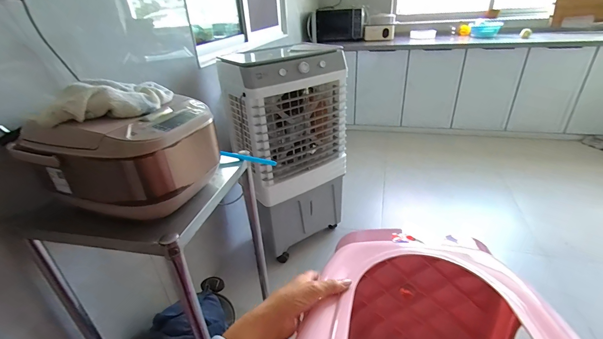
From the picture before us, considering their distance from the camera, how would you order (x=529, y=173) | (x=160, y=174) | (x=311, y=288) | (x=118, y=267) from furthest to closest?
(x=529, y=173), (x=118, y=267), (x=160, y=174), (x=311, y=288)

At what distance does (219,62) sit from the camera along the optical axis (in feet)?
4.548

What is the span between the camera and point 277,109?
1.247 m

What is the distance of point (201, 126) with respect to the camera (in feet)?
2.052

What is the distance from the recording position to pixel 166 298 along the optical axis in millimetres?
1265

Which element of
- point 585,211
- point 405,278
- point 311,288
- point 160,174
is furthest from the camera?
point 585,211

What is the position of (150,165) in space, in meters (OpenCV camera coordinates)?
(-0.270, -0.006, 0.536)

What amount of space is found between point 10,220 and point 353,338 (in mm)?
785

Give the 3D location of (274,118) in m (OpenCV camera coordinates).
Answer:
(-0.114, -0.216, 1.256)

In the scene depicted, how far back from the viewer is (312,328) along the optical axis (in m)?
0.377

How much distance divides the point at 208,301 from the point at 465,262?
97.4 centimetres

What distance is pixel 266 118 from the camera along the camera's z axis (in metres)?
1.226

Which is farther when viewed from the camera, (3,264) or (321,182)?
(321,182)

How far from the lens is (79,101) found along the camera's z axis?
55.1 centimetres

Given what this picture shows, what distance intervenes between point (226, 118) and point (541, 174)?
2.412m

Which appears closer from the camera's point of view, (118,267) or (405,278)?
(405,278)

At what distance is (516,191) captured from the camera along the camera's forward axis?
231.3 cm

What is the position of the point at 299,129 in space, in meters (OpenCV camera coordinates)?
(-0.008, -0.185, 1.366)

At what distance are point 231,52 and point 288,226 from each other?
3.394ft

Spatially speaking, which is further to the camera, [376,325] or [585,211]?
[585,211]

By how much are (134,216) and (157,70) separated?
790mm

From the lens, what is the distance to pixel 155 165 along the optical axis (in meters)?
0.542

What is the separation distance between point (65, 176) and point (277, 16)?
2.222 m
